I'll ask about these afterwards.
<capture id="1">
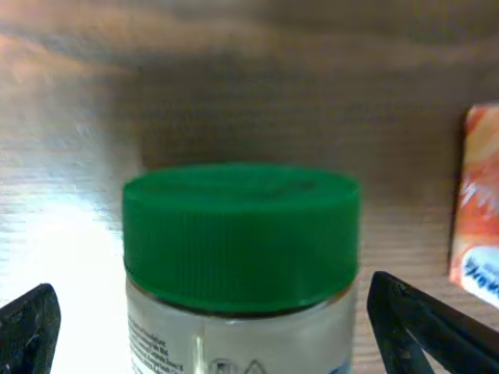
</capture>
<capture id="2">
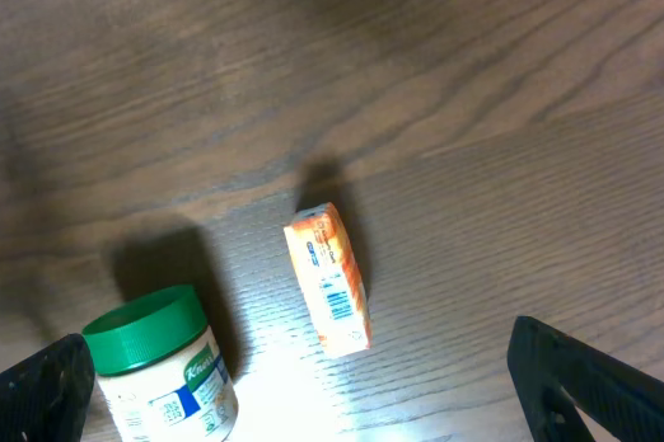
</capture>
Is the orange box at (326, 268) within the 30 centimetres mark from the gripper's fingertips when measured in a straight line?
yep
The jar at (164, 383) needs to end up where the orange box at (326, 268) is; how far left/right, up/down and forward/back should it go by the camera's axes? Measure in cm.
8.2 to the right; 5.9 up; 0.2 back
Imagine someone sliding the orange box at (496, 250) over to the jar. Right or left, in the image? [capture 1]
left
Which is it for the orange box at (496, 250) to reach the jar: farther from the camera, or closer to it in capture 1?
closer
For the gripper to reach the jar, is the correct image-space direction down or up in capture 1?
up
